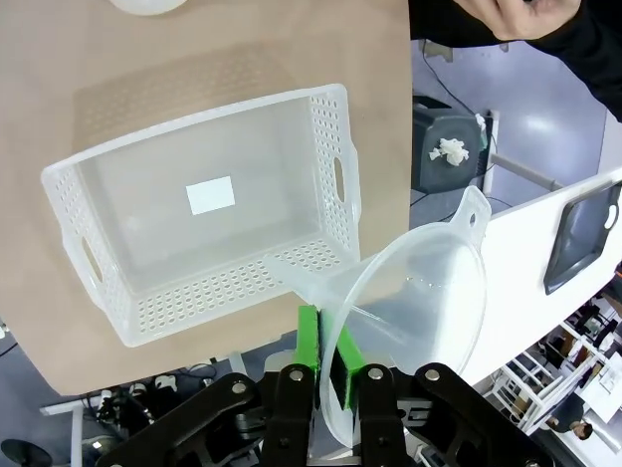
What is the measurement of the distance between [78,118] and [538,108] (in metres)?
2.35

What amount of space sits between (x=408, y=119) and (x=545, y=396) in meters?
3.00

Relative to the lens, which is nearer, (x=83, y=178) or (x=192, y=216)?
(x=83, y=178)

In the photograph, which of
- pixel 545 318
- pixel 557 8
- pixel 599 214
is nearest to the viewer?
pixel 557 8

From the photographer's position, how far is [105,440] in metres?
1.37

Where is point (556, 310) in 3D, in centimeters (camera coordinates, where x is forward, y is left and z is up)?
(98.4, -82.3, -25.2)

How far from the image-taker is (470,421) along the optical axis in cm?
8.1

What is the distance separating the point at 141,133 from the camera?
266 mm

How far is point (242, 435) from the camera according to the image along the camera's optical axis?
0.09 m

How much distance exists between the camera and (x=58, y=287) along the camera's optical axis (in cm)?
35.4

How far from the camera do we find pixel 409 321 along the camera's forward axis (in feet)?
0.59

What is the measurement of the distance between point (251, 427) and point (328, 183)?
14.07 inches

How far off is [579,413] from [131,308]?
401.2 centimetres

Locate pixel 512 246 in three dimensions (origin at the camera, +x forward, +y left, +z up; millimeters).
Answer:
(693, -435, -26)

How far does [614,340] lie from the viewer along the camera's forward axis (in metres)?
2.49

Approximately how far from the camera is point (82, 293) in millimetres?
371

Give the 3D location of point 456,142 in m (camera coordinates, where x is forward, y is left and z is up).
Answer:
(1.051, -0.460, 0.289)

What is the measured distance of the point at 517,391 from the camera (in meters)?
2.53

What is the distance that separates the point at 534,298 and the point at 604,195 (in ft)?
1.35

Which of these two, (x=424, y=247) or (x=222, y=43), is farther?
(x=222, y=43)

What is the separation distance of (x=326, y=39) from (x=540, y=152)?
2269mm

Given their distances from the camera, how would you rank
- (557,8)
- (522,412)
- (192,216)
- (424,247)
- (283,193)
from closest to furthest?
(424,247)
(557,8)
(192,216)
(283,193)
(522,412)

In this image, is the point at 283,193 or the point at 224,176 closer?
the point at 224,176
